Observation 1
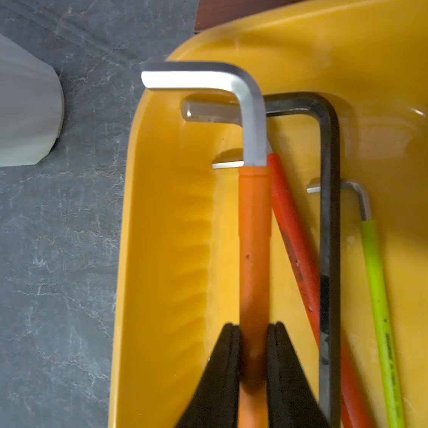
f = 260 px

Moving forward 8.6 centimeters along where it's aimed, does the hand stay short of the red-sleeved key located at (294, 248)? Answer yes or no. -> No.
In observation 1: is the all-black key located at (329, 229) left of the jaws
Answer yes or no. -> No.
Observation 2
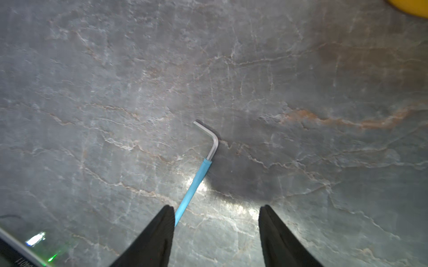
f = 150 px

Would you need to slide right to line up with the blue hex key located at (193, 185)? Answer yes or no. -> No.
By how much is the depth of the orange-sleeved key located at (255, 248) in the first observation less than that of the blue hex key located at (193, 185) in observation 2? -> 5.2 centimeters.
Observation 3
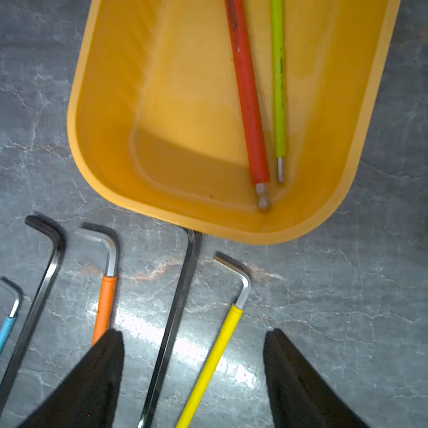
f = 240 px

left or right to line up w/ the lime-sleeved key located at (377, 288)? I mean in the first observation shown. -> Right.
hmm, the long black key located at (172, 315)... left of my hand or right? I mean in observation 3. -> Left.
